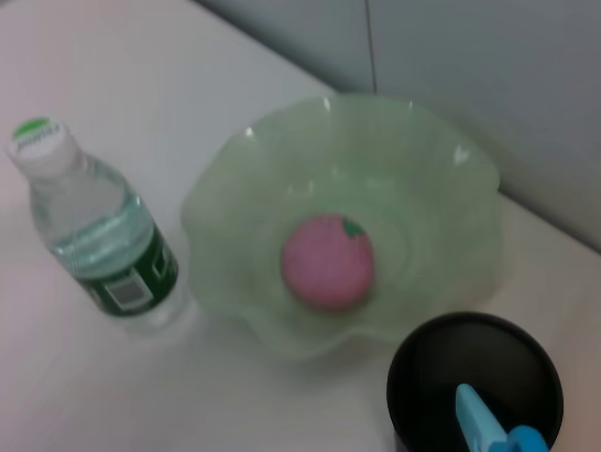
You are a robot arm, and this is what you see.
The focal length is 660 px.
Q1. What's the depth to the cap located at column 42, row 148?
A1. 34.2 cm

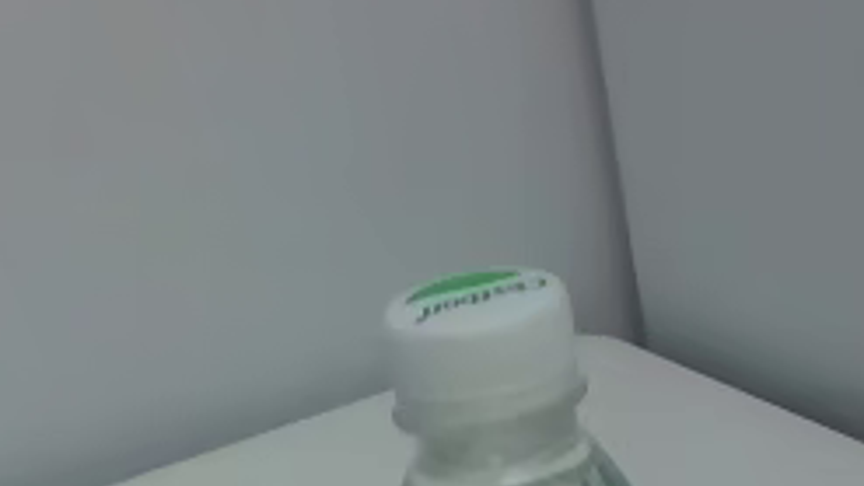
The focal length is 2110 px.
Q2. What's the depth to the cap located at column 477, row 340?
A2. 34.3 cm

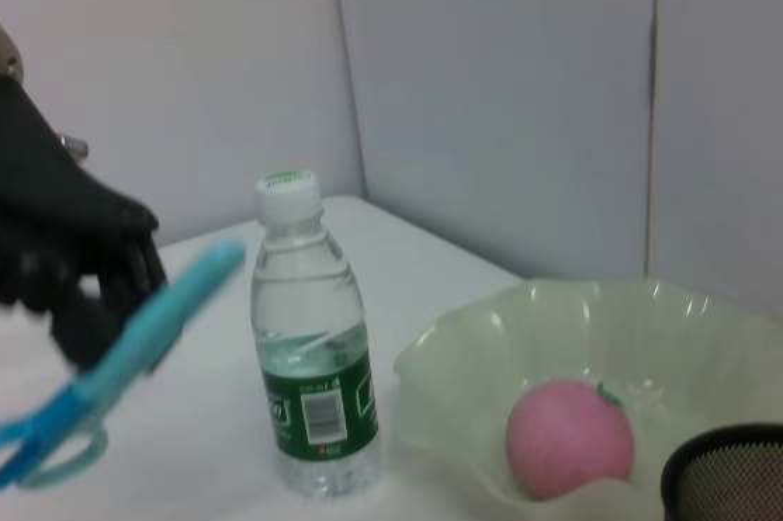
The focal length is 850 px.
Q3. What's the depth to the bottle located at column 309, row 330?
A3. 43.2 cm

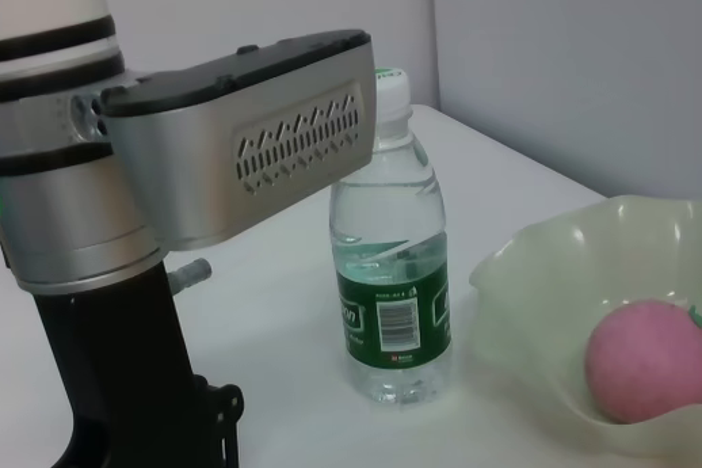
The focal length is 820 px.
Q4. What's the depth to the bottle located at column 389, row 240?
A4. 40.8 cm

